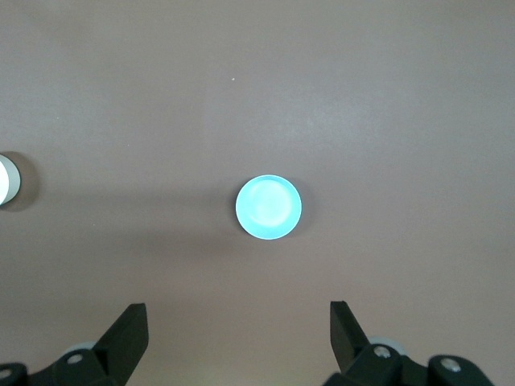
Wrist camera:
Query: Where along the depth axis is the light blue bowl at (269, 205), counting from the camera, in meters?
Result: Roughly 0.605 metres from the viewpoint.
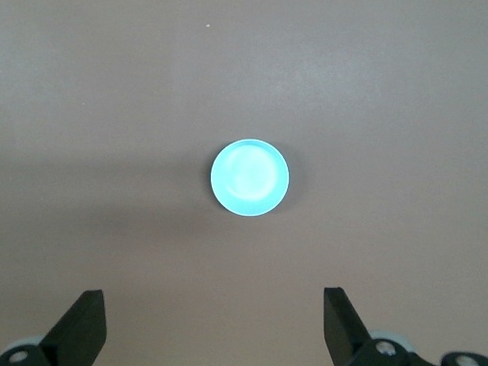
Query: Where along the depth axis is the light blue bowl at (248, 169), counting from the camera, in meters?
Result: Roughly 0.608 metres from the viewpoint.
